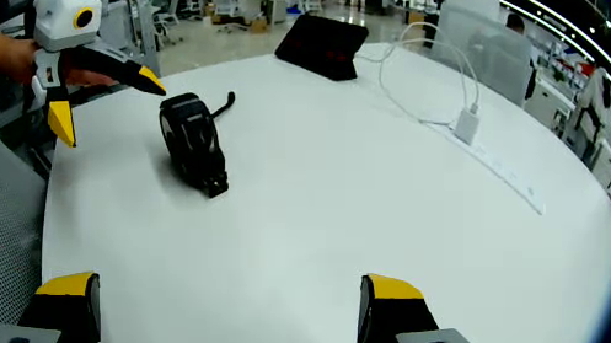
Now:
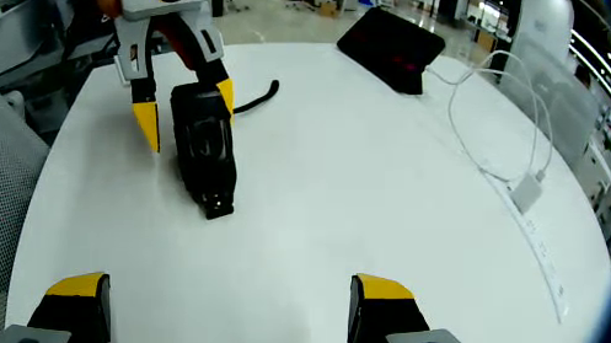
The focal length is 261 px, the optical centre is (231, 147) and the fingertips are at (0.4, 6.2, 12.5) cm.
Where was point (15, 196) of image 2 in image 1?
[23, 229]
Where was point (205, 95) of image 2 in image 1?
[189, 101]
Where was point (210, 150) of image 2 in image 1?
[205, 139]
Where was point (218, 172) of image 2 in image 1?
[211, 158]
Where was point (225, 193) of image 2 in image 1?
[220, 175]
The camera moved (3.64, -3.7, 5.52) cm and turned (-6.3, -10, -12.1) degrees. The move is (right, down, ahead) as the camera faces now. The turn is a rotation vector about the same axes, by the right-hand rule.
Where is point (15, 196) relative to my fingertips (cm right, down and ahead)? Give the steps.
In image 1: (23, 229)
Lens distortion: too large to triangulate
Depth by eye ~ 21.8 cm
Right of the camera ~ -24.7 cm
Down from the camera ~ 5.6 cm
From the fingertips = (right, down, depth) - fingertips = (-24.7, 5.6, 21.8) - (0.4, 6.2, 12.5) = (-25.1, -0.6, 9.3) cm
Between the fingers? no
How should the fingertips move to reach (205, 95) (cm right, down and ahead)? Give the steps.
In image 1: (189, 101)
Lens distortion: small
Without the rotation = (189, 101) rotated by (6.3, 10, 12.1) degrees = (248, 68)
Disparity in x = 248 - 205 = 43 px
Pixels from centre = 248 - 231 = 17 px
Depth = (focal length * move right - pixels from centre * move ahead) / disparity = (261 * 3.64 - 17 * 5.52) / 43 = (950.04 - 93.84) / 43 = 856.2 / 43 = 19.9 cm
Right of the camera = (x - centre x) * depth / focal length = (205 - 231) * 19.9 / 261 = -2.0 cm
Down from the camera = (y - centre y) * depth / focal length = (95 - 147) * 19.9 / 261 = -4.0 cm
From the fingertips = (right, down, depth) - fingertips = (-2.0, -4.0, 19.9) - (0.4, 6.2, 12.5) = (-2.4, -10.2, 7.4) cm
Between the fingers? no
